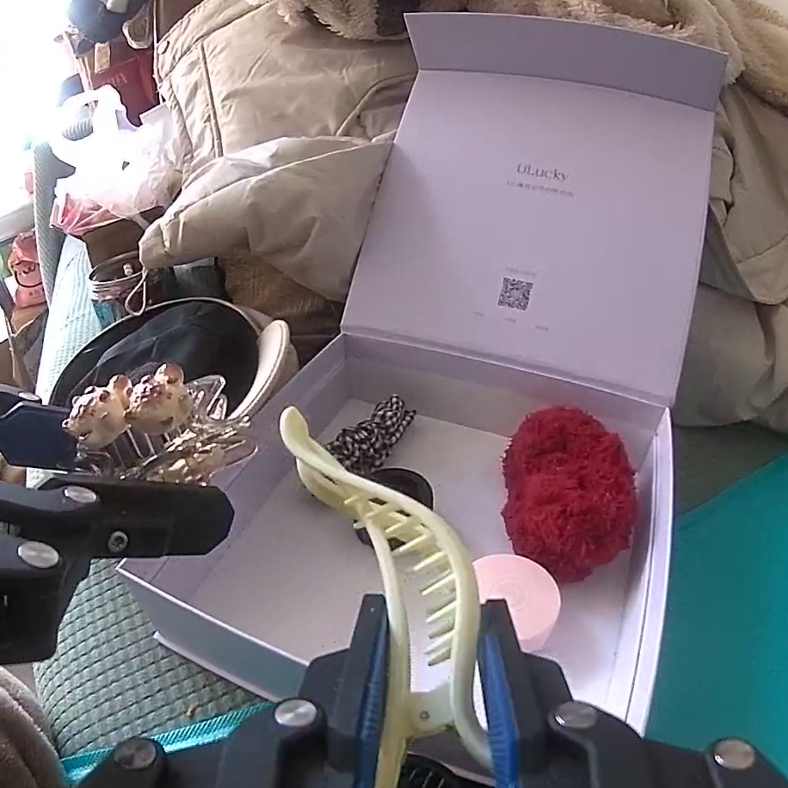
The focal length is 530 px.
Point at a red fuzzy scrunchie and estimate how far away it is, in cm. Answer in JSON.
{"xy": [570, 477], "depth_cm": 26.0}
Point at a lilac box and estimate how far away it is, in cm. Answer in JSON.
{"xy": [532, 244], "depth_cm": 31.1}
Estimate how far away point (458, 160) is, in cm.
31.9
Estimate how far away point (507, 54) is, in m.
0.288
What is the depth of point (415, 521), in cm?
13.1
